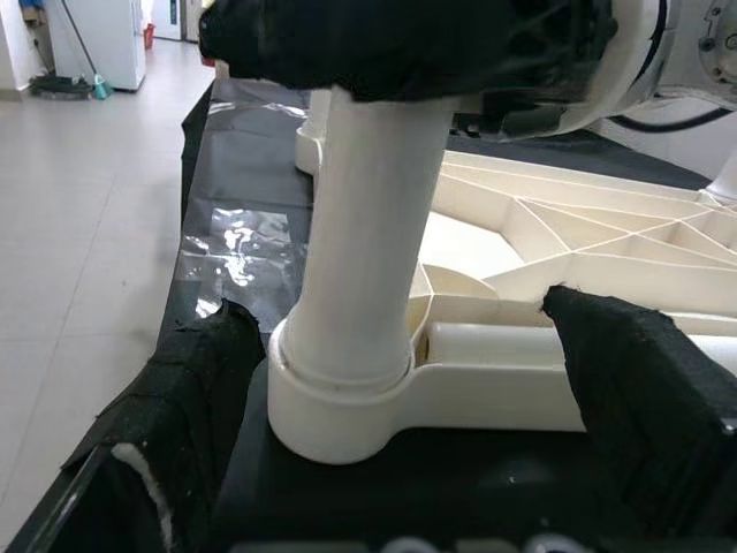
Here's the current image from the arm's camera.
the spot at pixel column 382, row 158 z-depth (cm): 13.3
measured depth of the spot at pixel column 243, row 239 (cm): 32.4
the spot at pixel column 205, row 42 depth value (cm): 10.8
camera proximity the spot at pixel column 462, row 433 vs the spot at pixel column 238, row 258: spot at pixel column 462, row 433
